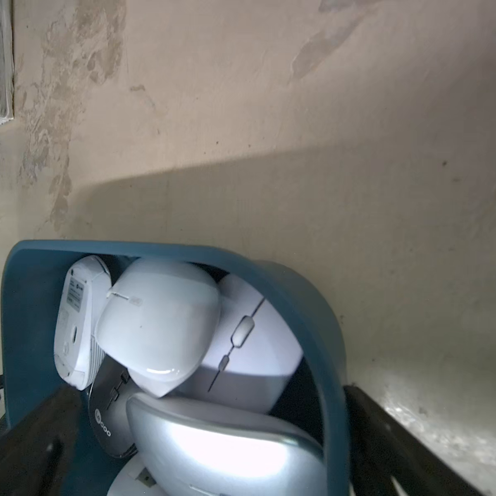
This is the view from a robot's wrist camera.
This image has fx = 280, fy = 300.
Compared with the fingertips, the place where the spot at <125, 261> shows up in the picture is higher.
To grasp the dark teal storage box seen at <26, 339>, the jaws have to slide left.
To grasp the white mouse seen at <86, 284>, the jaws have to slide left.
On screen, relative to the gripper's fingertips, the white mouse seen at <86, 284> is higher.
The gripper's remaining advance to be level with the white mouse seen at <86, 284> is 10.4 centimetres.
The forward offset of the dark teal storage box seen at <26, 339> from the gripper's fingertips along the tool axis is 10.3 centimetres.
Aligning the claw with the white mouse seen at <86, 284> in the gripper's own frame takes 8.8 centimetres left and 2.5 centimetres down.
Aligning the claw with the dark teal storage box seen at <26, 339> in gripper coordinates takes 14.5 centimetres left and 7.3 centimetres down.
